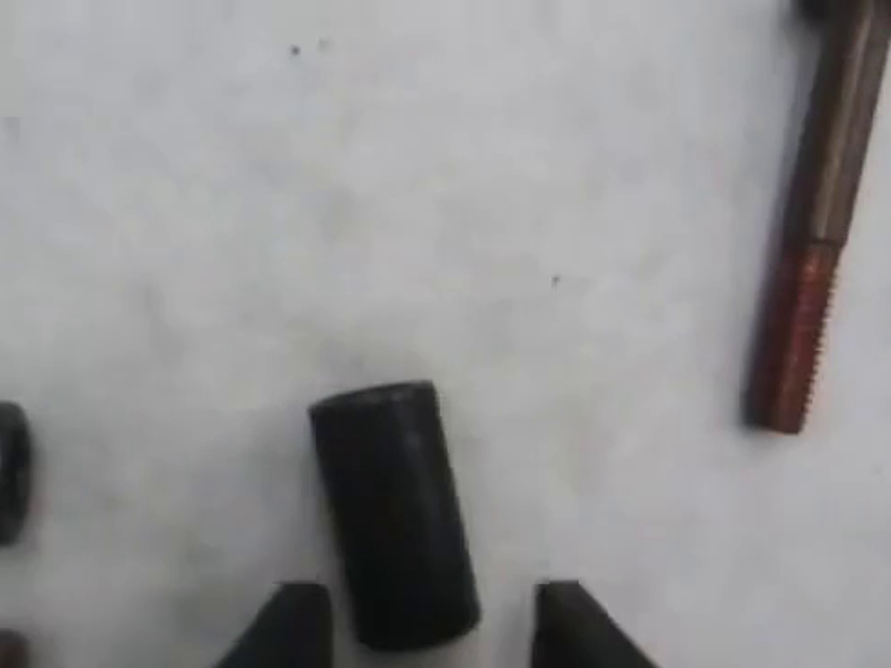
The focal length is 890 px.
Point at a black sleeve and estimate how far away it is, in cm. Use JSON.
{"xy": [395, 493], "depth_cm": 11.7}
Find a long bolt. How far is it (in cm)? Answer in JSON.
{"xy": [824, 219], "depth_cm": 13.8}
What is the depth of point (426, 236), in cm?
13.4
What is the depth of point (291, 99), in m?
0.13
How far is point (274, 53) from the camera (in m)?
0.13
